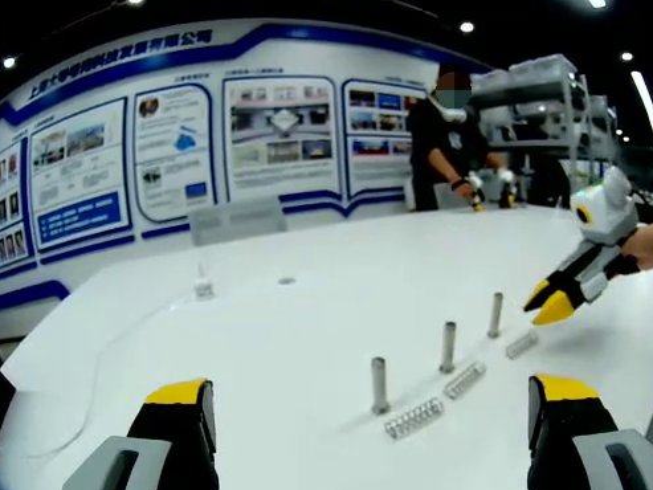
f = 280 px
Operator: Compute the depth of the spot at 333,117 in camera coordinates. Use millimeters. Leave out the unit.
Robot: 2250
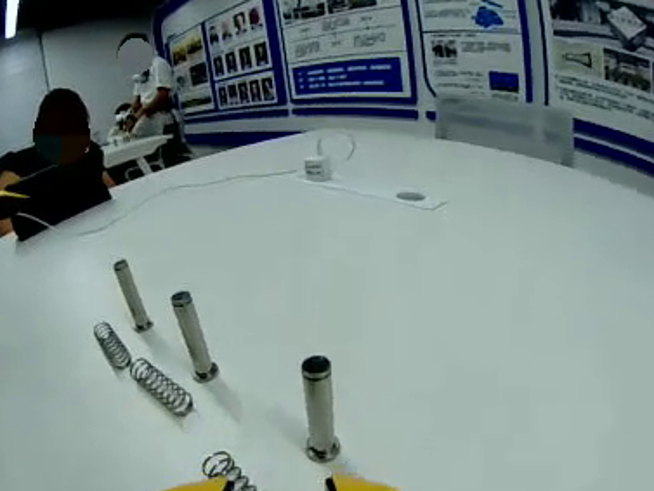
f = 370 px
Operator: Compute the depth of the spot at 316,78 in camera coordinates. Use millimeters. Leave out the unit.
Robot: 2692
